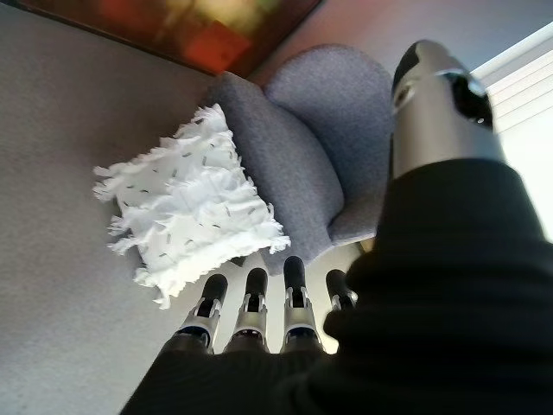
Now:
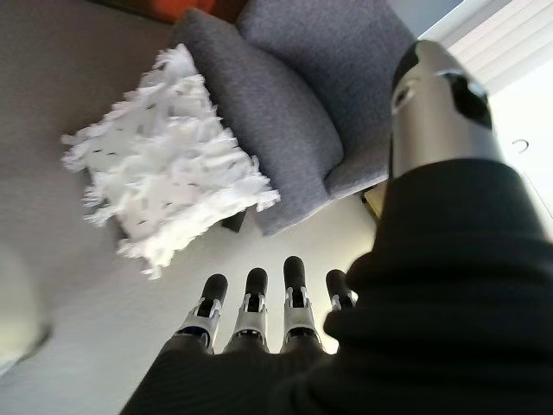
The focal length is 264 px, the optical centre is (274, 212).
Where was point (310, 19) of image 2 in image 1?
[324, 86]
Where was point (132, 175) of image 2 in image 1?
[161, 212]
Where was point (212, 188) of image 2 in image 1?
[232, 230]
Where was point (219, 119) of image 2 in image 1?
[243, 169]
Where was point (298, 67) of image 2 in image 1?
[309, 122]
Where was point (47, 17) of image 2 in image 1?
[92, 57]
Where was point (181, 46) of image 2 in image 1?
[217, 105]
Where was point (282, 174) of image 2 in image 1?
[293, 221]
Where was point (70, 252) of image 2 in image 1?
[92, 278]
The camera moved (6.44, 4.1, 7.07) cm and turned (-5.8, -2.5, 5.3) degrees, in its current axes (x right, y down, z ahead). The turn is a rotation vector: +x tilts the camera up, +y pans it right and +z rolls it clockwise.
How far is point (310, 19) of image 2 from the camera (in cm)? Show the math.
Match in image 1: (324, 86)
Lens distortion: small
Corrected for the turn = (324, 86) rotated by (5.8, 2.5, -5.3) degrees = (325, 45)
Parallax in y = 45 − 19 = 26 px
Pixels from centre = 45 − 212 = -167 px
Depth = (focal length × move down − pixels from centre × move ahead) / parallax = (264 × 4.1 − (-167) × 7.07) / 26 = (1082.4 − (-1180.69)) / 26 = 2263.09 / 26 = 87.0 cm
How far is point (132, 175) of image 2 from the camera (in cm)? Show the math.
Match in image 1: (161, 212)
Lens distortion: small
Corrected for the turn = (161, 212) rotated by (5.8, 2.5, -5.3) degrees = (173, 195)
Parallax in x = 173 − 132 = 41 px
Pixels from centre = 173 − 274 = -101 px
Depth = (focal length × move right − pixels from centre × move ahead) / parallax = (264 × 6.44 − (-101) × 7.07) / 41 = (1700.16 − (-714.07)) / 41 = 2414.23 / 41 = 58.9 cm
